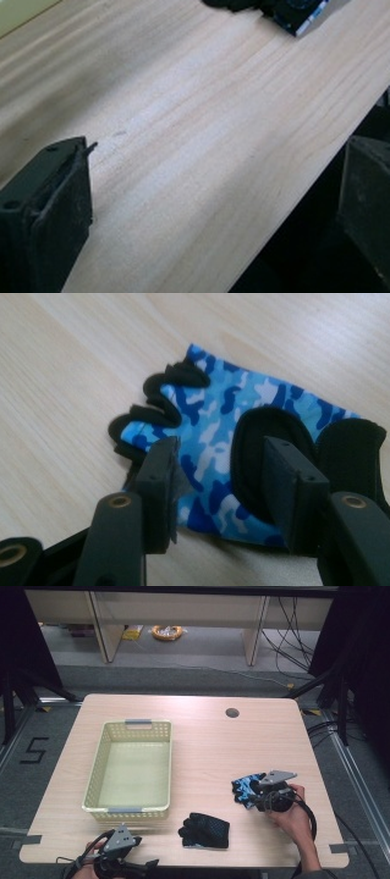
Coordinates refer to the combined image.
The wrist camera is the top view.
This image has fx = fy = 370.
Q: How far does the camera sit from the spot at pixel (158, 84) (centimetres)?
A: 13.6 centimetres
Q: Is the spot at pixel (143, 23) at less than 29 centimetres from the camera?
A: Yes
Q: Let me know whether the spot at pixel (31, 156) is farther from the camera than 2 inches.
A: Yes
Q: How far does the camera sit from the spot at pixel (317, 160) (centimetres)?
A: 13.5 centimetres
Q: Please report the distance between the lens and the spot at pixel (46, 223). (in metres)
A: 0.067 metres
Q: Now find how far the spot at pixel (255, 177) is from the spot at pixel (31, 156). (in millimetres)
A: 73 millimetres
